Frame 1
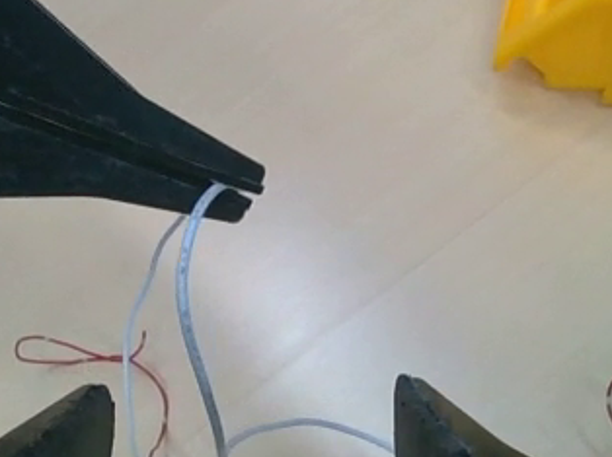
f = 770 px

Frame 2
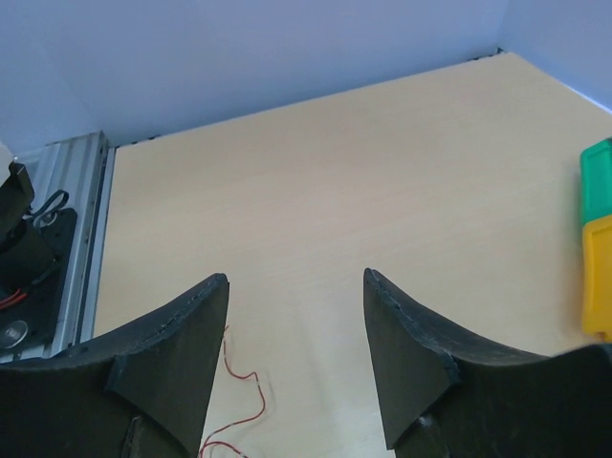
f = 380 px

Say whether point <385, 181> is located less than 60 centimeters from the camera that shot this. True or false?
true
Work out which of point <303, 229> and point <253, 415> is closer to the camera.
point <253, 415>
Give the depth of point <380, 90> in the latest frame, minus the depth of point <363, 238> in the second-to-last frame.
26.2 centimeters
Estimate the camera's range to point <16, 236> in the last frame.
39.1 centimeters
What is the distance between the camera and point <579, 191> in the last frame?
43.2 centimeters
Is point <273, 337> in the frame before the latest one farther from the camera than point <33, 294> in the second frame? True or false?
false
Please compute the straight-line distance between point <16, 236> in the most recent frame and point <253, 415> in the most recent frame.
30.9 centimeters
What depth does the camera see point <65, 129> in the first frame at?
13.2 centimeters
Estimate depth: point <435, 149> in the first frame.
38.5 centimeters
